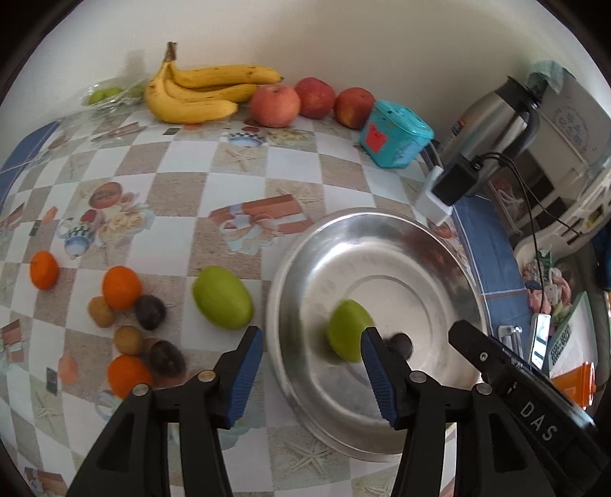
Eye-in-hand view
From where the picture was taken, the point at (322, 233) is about 199 mm away.
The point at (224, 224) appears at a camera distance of 208 mm.
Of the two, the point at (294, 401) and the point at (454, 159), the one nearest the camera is the point at (294, 401).
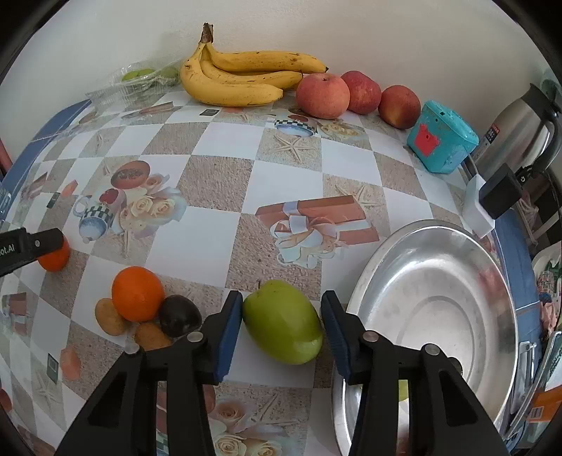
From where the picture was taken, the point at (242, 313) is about 113 mm away.
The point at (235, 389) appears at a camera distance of 109 mm.
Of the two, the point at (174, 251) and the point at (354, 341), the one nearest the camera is the point at (354, 341).
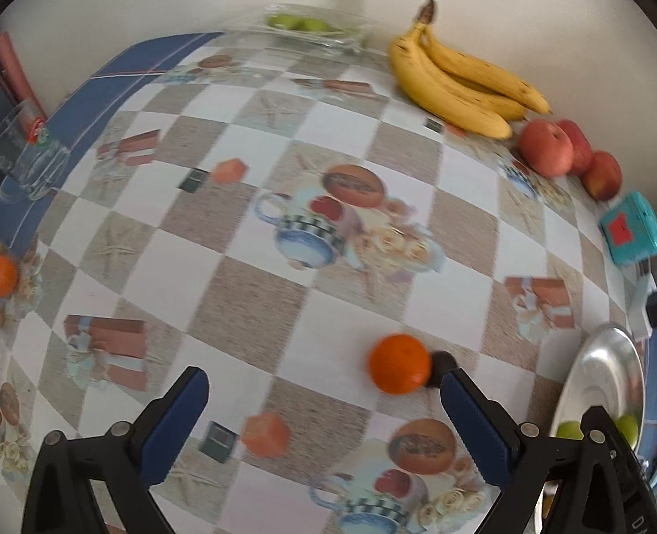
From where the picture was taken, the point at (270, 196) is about 207 mm away.
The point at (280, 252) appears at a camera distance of 192 mm.
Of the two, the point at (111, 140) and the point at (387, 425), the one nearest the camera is the point at (387, 425).
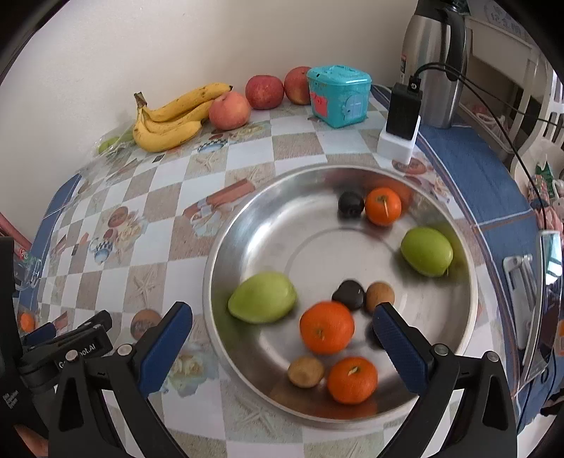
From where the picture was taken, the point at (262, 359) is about 151 mm away.
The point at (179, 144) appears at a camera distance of 332 mm.
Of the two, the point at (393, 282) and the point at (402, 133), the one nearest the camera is the point at (393, 282).
